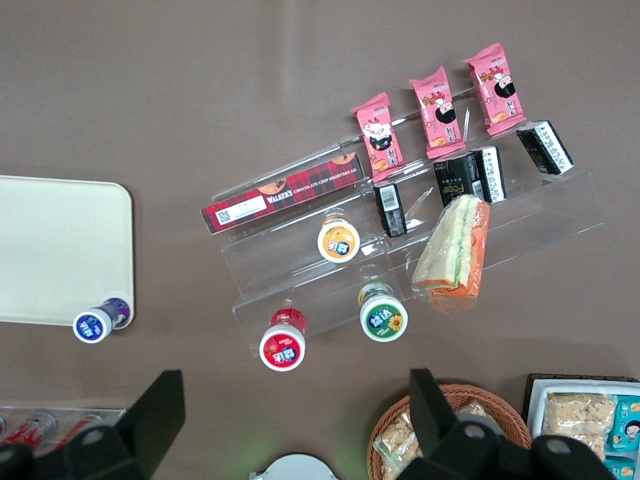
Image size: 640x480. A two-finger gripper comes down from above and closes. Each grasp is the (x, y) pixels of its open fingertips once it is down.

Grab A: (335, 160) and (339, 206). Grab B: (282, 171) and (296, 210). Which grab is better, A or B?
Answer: B

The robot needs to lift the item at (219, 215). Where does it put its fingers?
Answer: [[277, 172], [291, 212]]

